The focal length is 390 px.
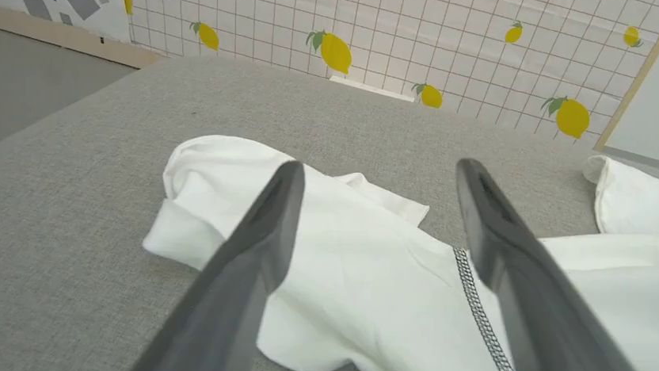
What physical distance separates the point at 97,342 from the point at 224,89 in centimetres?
26.5

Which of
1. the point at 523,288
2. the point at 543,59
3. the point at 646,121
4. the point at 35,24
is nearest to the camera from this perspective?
the point at 523,288

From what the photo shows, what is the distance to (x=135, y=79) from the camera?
41.0cm

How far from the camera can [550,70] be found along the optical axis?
797 mm

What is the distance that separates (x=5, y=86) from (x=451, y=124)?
1.121 metres

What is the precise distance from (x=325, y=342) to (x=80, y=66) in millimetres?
1210

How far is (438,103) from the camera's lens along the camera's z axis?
0.906m

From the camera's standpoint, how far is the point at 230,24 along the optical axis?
950 millimetres

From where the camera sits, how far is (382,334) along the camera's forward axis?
0.195 m

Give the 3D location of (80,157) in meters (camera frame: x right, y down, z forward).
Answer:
(-0.183, -0.021, 0.298)

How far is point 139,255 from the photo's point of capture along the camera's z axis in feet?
0.760

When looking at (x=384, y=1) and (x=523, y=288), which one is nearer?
(x=523, y=288)

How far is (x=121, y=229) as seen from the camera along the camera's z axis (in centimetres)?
24.5

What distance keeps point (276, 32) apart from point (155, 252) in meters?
0.825

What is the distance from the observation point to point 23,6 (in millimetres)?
1092

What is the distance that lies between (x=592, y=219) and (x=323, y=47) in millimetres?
759

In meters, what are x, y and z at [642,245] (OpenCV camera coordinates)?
(0.214, 0.042, 0.247)

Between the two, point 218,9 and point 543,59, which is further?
point 218,9

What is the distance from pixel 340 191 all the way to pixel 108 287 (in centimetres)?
13.6

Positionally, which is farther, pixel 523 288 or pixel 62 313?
pixel 62 313

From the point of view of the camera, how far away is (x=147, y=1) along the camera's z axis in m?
0.974

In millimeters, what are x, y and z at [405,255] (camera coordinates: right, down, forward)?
(46, 41, 231)

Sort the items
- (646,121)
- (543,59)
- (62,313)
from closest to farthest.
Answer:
(62,313)
(543,59)
(646,121)
